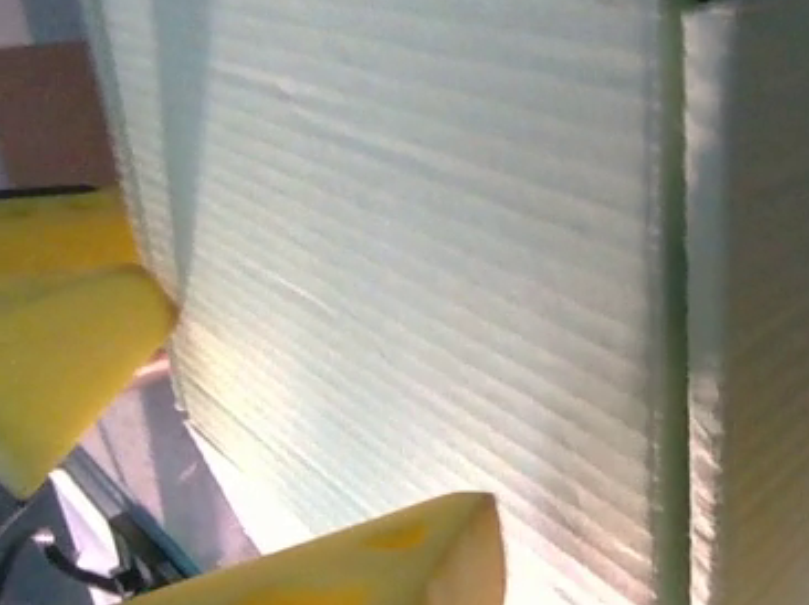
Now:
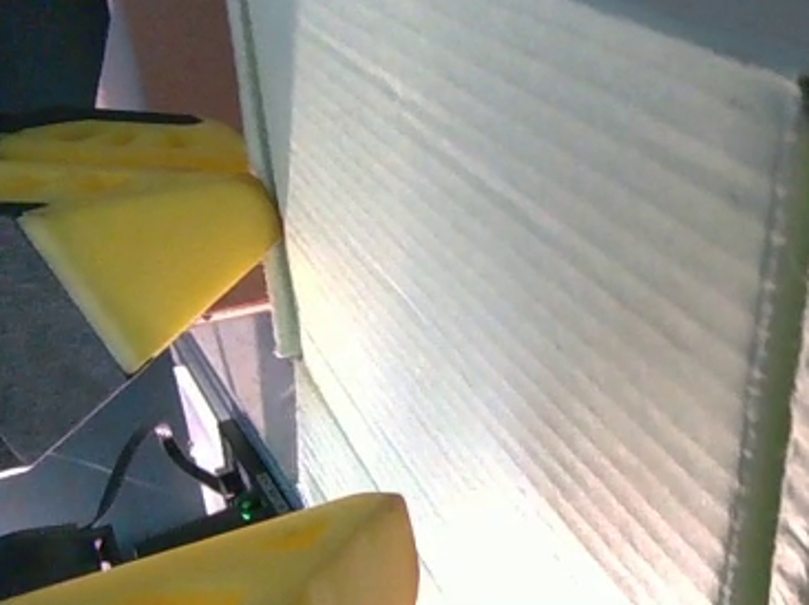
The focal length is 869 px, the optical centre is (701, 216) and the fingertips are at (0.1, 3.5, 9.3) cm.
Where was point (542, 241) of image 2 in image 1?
[448, 186]
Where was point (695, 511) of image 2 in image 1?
[616, 382]
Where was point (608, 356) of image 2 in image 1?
[522, 270]
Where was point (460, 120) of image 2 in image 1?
[356, 98]
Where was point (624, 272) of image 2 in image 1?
[527, 185]
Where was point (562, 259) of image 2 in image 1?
[469, 195]
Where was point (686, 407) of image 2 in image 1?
[597, 287]
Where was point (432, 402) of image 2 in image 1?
[349, 396]
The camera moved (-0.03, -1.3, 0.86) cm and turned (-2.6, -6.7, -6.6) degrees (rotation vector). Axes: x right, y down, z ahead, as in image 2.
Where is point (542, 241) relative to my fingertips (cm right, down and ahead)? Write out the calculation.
Match in image 1: (448, 186)
Lens distortion: small
Without the rotation = (448, 186) rotated by (2.6, 6.7, 6.6) degrees = (561, 125)
Shift in y = 125 - 241 = -116 px
Pixels from centre = 125 - 216 = -91 px
Depth = (focal length * move down - pixels from centre * move ahead) / shift = (869 * (-1.3) - (-91) * 0.86) / (-116) = (-1129.7 - (-78.26)) / (-116) = -1051.44 / (-116) = 9.1 cm
Right of the camera = (x - centre x) * depth / focal length = (542 - 701) * 9.1 / 869 = -1.7 cm
Down from the camera = (y - centre y) * depth / focal length = (241 - 216) * 9.1 / 869 = 0.3 cm
Offset = (right, down, depth) - fingertips = (-1.7, 0.3, 9.1) - (0.1, 3.5, 9.3) = (-1.8, -3.2, -0.2) cm
Between the fingers? no
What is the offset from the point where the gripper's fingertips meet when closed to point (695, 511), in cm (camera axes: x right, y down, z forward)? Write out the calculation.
Match in image 1: (616, 382)
Lens distortion: small
Without the rotation = (616, 382) rotated by (2.6, 6.7, 6.6) degrees = (702, 336)
Shift in y = 336 - 511 = -175 px
Pixels from centre = 336 - 216 = 120 px
Depth = (focal length * move down - pixels from centre * move ahead) / shift = (869 * (-1.3) - 120 * 0.86) / (-175) = (-1129.7 - 103.2) / (-175) = -1232.9 / (-175) = 7.0 cm
Right of the camera = (x - centre x) * depth / focal length = (695 - 701) * 7.0 / 869 = 0.0 cm
Down from the camera = (y - centre y) * depth / focal length = (511 - 216) * 7.0 / 869 = 2.4 cm
Offset = (right, down, depth) - fingertips = (0.0, 2.4, 7.0) - (0.1, 3.5, 9.3) = (-0.1, -1.1, -2.3) cm
Between the fingers? no
